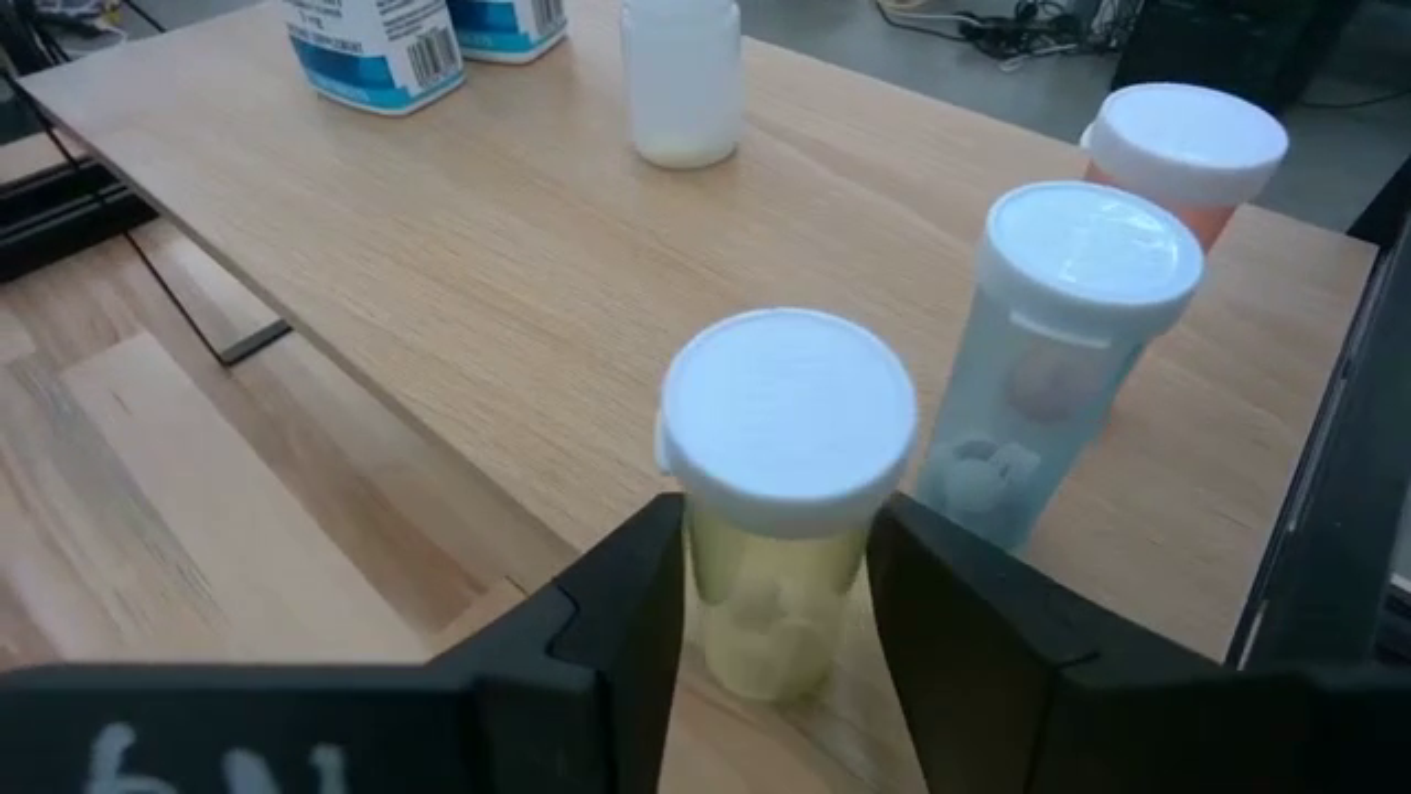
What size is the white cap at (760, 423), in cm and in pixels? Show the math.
True size: about 3.0 cm
Opposite edges: (658, 423), (913, 423)
Size in pixels = 913 - 658 = 255 px
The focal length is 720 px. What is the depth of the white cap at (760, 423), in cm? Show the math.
Distance from the camera = focal length * true size / size in pixels = 720 * 3.0 / 255 = 8.5 cm
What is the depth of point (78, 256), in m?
0.428
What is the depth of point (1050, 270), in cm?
9.3
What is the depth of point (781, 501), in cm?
8.0
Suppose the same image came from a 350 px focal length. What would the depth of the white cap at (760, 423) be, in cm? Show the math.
Distance from the camera = focal length * true size / size in pixels = 350 * 3.0 / 255 = 4.1 cm
